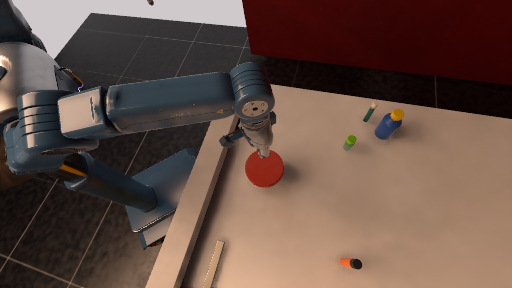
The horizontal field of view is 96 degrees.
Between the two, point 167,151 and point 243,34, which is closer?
point 167,151

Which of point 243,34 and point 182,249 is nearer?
point 182,249

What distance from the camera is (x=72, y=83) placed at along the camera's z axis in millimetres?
782

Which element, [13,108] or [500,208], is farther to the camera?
[500,208]

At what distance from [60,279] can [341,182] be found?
2112 mm

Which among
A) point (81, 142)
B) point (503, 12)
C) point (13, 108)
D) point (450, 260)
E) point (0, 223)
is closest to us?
point (81, 142)

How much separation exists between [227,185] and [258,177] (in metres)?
0.141

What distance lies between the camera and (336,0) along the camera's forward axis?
168.5cm

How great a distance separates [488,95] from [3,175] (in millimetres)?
2958

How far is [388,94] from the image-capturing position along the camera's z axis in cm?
201.6

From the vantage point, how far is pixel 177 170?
1646 millimetres

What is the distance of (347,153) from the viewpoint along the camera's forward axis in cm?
79.5

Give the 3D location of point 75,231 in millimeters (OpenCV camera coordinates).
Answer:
(-1415, 686, 1818)

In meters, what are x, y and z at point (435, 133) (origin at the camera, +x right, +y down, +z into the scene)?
(0.611, -0.036, 0.790)

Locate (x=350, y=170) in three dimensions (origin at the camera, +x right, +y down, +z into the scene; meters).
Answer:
(0.314, 0.088, 0.770)

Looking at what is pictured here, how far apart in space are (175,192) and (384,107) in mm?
1334

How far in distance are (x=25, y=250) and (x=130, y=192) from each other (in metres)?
1.332

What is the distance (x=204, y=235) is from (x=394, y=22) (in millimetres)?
1946

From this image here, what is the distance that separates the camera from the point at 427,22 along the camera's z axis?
165.4 cm

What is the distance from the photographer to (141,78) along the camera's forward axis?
2.429m

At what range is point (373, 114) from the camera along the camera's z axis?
33.32 inches

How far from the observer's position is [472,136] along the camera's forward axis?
2.530 ft

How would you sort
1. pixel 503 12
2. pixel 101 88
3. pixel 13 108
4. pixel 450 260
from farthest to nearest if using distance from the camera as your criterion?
1. pixel 503 12
2. pixel 450 260
3. pixel 13 108
4. pixel 101 88
